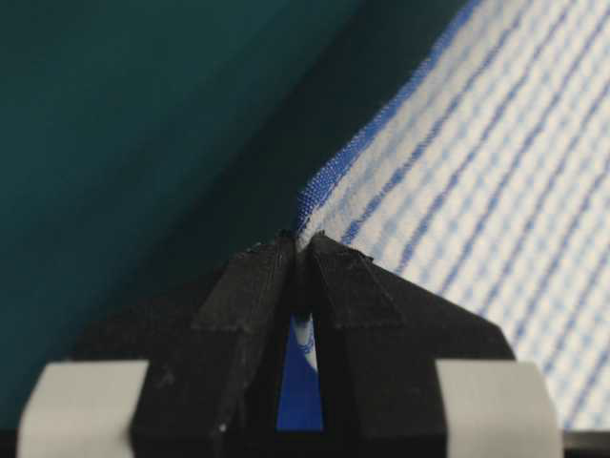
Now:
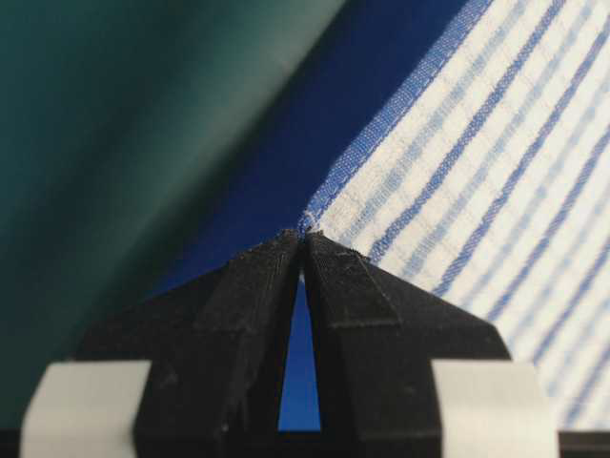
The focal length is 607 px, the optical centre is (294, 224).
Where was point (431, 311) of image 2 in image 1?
on the gripper
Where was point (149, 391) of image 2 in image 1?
on the gripper
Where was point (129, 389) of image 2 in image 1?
on the gripper
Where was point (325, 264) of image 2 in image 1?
on the gripper
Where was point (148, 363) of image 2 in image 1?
on the gripper
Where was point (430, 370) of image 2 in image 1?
on the gripper
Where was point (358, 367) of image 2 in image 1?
on the gripper
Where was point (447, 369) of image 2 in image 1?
on the gripper
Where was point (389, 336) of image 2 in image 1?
on the gripper
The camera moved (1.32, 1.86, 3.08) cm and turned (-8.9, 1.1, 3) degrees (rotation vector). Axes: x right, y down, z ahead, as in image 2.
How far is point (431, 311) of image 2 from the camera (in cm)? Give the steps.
Same point in image 1: it moves with the camera, so can't triangulate
Depth by eye: about 10.0 cm
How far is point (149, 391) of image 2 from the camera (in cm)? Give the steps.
Same point in image 1: it moves with the camera, so can't triangulate
Depth by eye: about 7.9 cm
